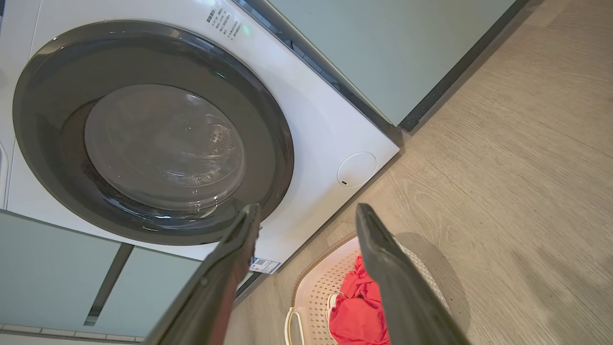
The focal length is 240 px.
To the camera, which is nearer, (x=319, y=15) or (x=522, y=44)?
(x=319, y=15)

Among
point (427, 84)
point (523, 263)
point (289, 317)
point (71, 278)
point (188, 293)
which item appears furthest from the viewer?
point (71, 278)

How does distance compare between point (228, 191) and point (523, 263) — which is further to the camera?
point (228, 191)

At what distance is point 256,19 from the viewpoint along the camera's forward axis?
0.392 meters

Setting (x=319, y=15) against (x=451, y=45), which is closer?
(x=319, y=15)

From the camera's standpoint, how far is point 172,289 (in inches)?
29.96

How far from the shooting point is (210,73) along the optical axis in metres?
0.382

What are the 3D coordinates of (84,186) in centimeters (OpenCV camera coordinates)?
(-44.0, 3.2, 45.8)

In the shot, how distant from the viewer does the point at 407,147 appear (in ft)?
2.119

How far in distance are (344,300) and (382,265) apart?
506 mm

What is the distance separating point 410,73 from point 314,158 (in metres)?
0.284

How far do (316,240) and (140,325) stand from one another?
73.1cm

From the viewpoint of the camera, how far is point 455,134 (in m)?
0.554

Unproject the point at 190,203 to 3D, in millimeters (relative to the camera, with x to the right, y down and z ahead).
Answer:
(-282, 82, 582)

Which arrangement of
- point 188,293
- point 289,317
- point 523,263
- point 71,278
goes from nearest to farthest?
point 188,293, point 523,263, point 289,317, point 71,278

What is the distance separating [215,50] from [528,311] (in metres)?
0.626

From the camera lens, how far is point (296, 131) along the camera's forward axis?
51.2 cm

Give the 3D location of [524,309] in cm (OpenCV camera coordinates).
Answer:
(33.6, 21.2, 34.1)

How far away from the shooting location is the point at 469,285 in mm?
410

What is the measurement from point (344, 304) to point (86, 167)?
0.598 m

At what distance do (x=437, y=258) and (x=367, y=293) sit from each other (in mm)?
159

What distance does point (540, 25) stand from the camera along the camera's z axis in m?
0.495

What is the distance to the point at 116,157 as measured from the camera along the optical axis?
0.475m
